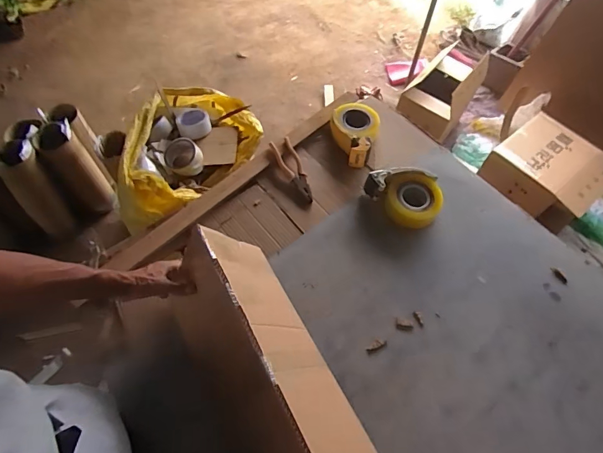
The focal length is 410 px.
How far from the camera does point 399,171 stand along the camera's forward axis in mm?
965

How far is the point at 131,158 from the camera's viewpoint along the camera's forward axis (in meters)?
1.018

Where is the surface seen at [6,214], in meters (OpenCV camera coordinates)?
(-1.071, -0.043, 1.481)

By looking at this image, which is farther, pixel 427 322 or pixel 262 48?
pixel 262 48

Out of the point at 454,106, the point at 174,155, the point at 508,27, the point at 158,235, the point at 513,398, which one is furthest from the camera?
the point at 508,27

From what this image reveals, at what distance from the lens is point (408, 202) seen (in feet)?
3.108

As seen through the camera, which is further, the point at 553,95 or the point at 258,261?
the point at 553,95

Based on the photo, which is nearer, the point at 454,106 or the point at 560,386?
the point at 560,386

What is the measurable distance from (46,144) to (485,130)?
201.3cm

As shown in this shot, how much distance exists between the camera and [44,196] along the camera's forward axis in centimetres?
151.5

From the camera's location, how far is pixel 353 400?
74.2 centimetres

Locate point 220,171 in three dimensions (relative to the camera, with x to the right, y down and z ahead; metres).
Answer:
(-0.210, -0.144, 1.063)

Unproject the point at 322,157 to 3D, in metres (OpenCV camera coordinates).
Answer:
(0.056, -0.178, 1.063)

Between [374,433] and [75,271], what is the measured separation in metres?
0.558

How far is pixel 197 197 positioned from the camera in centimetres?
98.0

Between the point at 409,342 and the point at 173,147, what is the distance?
75.2 cm

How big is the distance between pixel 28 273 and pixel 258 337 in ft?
1.034

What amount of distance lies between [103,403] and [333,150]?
75.6cm

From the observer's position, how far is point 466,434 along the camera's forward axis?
0.710 metres

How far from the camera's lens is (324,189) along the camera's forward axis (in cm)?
99.2

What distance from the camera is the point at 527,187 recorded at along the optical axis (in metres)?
1.749

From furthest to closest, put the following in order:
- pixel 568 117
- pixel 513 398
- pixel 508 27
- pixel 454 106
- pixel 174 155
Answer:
pixel 508 27 > pixel 568 117 > pixel 454 106 > pixel 174 155 > pixel 513 398

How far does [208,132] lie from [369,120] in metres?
0.439
